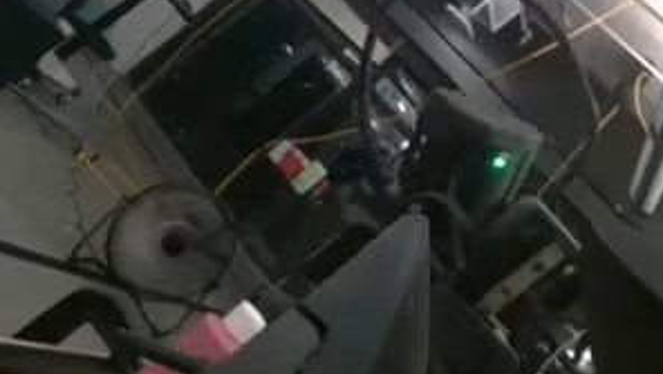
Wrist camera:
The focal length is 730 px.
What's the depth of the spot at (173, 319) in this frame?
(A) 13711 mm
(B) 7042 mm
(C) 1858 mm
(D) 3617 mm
D
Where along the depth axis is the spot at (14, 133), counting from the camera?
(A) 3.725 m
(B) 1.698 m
A
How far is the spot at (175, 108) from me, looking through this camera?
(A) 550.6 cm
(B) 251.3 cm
A
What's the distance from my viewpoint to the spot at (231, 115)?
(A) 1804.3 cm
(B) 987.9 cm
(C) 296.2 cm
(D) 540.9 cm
D
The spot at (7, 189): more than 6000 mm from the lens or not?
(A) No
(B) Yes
A
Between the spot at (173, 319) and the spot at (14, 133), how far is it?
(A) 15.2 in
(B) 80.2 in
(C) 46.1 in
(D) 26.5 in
C
